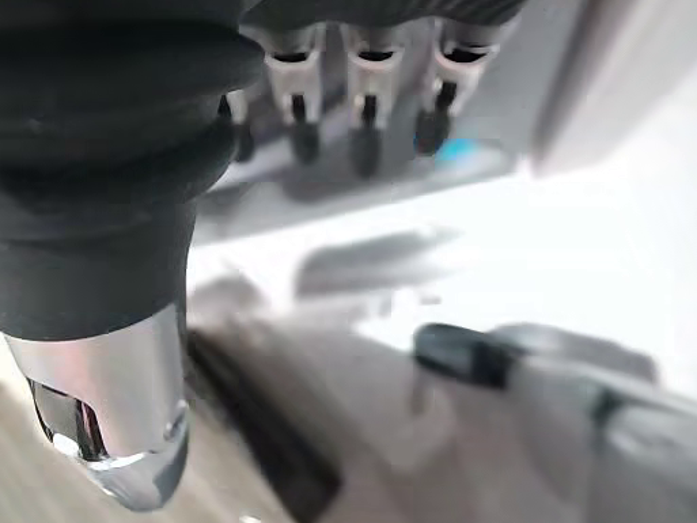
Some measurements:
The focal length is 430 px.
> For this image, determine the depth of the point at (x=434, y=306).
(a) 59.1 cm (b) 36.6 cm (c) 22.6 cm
a
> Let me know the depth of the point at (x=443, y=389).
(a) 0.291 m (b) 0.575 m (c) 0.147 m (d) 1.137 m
b
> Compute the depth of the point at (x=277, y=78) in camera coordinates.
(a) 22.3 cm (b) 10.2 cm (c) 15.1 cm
c
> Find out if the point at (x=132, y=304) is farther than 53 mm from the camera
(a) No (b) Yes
b
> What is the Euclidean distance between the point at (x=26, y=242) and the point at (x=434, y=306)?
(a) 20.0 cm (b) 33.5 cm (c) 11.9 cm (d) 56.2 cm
d
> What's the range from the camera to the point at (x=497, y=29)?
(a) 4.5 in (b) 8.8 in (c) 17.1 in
a
